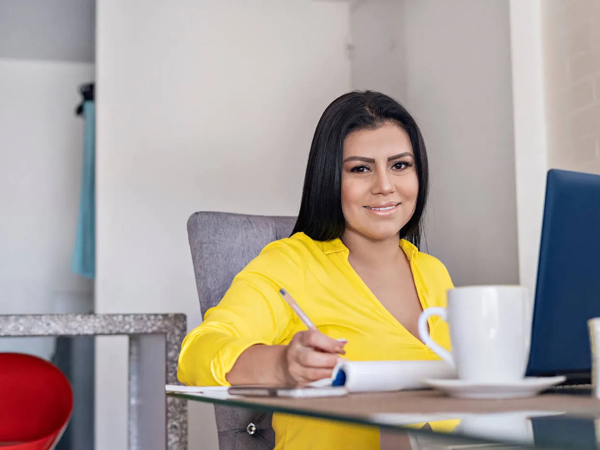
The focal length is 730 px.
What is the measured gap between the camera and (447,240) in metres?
2.83

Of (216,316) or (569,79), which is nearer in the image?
(216,316)

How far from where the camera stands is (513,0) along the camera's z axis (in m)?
2.40

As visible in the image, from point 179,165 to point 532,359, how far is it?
2633mm

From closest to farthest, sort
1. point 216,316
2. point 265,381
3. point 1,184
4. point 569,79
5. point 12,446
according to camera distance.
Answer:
point 265,381 < point 216,316 < point 12,446 < point 569,79 < point 1,184

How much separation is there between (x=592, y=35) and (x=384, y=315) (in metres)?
1.23

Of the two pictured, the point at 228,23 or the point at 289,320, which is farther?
the point at 228,23

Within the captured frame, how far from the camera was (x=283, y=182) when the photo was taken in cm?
343

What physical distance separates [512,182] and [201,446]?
1725 millimetres

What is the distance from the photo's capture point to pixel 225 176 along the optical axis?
3.34 meters

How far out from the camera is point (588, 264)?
2.75 ft

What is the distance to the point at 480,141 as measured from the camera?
2.61 metres

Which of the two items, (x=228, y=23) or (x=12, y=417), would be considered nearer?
(x=12, y=417)

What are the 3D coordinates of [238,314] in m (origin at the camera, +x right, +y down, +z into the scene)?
(-0.10, 0.15, 1.21)

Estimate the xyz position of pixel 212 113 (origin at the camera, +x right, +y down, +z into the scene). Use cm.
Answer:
(-40, -52, 337)

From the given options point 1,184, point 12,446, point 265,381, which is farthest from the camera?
point 1,184

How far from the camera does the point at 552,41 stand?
2297 mm

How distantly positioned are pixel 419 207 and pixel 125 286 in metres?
1.84

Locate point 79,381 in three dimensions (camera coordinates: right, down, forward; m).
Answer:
(-1.32, 0.94, 4.35)

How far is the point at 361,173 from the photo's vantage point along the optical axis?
1511 mm

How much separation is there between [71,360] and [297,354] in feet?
12.7

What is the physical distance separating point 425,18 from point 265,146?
92 centimetres

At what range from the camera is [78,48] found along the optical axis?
4379 millimetres
